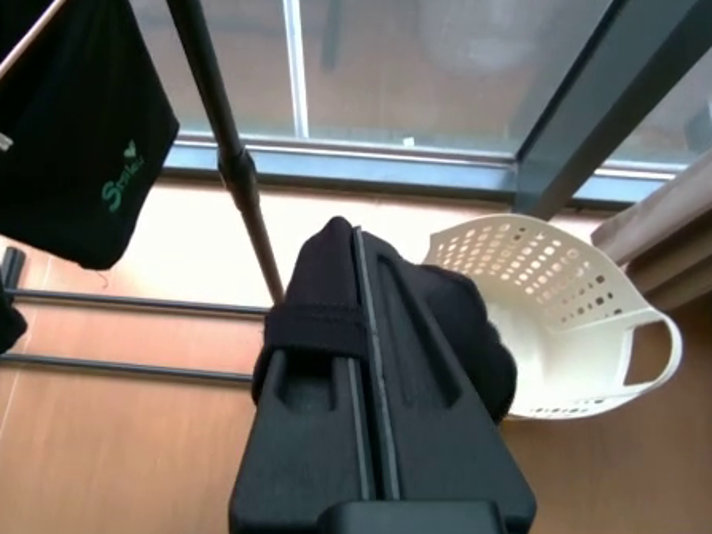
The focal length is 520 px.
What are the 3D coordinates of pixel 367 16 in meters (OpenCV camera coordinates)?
(0.019, -0.470, 0.977)

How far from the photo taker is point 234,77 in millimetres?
1163

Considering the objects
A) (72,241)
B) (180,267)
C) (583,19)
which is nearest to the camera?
(72,241)

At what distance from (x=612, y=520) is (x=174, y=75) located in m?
1.363

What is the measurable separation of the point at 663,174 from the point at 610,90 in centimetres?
61.0

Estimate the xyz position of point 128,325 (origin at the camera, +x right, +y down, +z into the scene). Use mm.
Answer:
(-558, 145, 1216)

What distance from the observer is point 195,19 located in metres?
0.305

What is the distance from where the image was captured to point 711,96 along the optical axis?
1118 millimetres

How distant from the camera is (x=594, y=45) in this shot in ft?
3.134

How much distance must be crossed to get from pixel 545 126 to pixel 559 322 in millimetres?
426

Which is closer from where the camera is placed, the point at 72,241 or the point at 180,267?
the point at 72,241

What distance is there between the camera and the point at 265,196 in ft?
4.522

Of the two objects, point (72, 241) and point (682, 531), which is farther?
point (682, 531)

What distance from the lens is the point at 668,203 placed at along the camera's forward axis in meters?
1.004

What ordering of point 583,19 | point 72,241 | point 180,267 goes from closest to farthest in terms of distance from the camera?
1. point 72,241
2. point 583,19
3. point 180,267

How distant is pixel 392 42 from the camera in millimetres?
1034

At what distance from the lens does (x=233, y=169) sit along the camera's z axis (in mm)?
450

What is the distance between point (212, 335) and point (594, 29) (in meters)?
1.003

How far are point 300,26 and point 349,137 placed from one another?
0.385m

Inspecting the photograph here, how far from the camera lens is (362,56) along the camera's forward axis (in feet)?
3.536

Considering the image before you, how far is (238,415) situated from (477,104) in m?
0.890

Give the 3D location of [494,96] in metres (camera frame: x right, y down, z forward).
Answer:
(0.301, -0.374, 1.166)

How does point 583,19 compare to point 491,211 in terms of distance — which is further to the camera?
point 491,211
